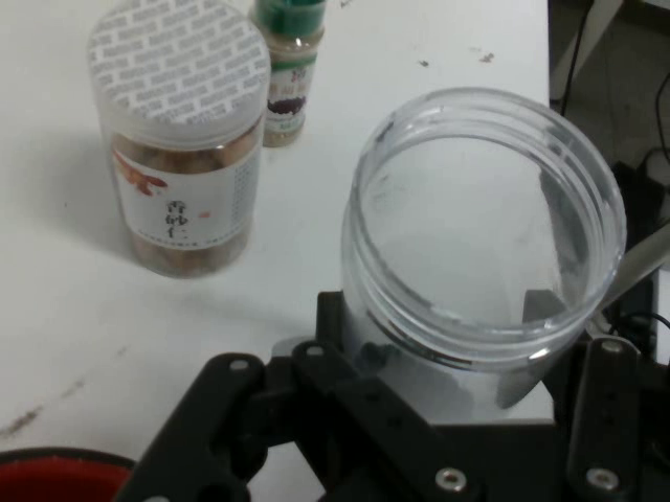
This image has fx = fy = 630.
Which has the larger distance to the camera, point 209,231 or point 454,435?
point 209,231
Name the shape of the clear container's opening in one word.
Round
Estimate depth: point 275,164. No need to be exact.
around 359 mm
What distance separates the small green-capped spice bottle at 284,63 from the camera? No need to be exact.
around 309 mm
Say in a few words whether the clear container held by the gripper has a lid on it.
No, it's open.
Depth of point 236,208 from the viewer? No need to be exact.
around 276 mm
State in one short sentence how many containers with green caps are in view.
There is one container with a green cap.
